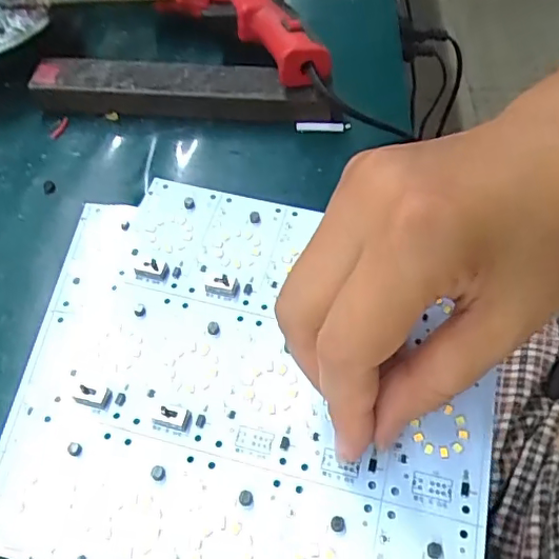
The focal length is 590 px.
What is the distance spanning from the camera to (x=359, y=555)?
7.54 inches

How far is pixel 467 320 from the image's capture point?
0.586 feet

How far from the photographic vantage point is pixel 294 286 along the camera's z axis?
186 millimetres

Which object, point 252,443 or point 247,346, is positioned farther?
point 247,346

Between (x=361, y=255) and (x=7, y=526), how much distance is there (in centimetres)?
14.8

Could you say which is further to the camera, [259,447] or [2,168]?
[2,168]

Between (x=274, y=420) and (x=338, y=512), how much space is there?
0.039m

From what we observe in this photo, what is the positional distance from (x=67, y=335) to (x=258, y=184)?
0.491 ft

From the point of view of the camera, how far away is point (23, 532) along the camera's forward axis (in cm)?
19.4

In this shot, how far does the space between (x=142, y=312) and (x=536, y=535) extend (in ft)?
0.770

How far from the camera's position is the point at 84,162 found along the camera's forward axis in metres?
0.358

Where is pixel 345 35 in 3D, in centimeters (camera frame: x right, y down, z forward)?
(5.7, -20.8, 50.1)

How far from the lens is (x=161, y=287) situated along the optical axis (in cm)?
24.9

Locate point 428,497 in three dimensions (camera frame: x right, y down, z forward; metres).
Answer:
(0.051, 0.075, 0.201)

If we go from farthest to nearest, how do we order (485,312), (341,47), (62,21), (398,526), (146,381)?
(341,47)
(62,21)
(146,381)
(398,526)
(485,312)

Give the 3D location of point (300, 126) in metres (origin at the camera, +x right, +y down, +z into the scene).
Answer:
(0.013, -0.096, 0.370)

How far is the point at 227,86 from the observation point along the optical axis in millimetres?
365

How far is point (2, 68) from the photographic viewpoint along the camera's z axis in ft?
1.280

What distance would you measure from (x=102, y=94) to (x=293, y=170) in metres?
0.130

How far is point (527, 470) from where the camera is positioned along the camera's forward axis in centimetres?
33.8

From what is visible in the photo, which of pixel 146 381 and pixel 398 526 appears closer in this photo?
pixel 398 526

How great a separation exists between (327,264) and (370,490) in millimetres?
83

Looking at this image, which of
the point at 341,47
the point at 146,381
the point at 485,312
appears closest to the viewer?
the point at 485,312
